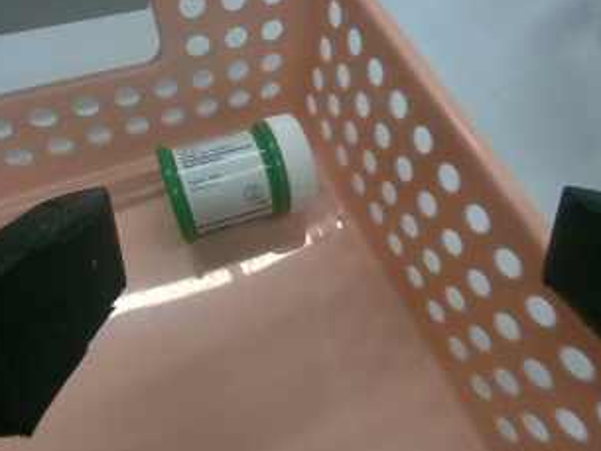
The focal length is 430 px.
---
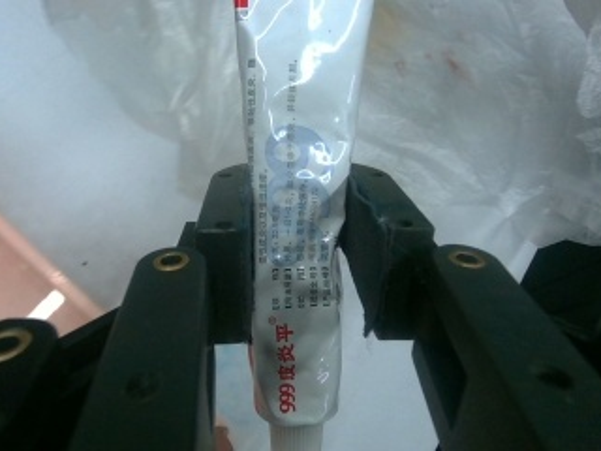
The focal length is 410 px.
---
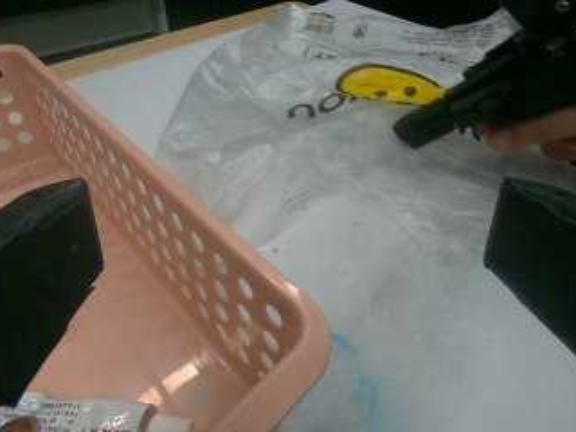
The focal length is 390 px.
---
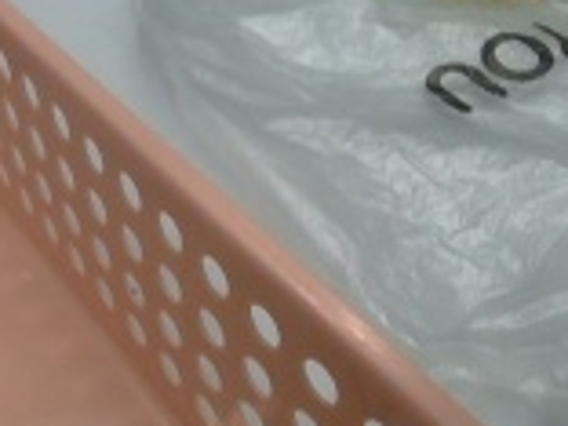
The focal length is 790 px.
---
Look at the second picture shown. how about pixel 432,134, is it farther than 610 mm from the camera no
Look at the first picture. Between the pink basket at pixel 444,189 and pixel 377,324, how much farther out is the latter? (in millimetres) 43 mm
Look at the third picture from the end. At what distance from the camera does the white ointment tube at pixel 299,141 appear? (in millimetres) 86 mm
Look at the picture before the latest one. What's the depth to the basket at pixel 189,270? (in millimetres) 175 mm
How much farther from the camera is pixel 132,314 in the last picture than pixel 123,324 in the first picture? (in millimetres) 32 mm
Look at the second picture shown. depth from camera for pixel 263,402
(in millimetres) 92 mm
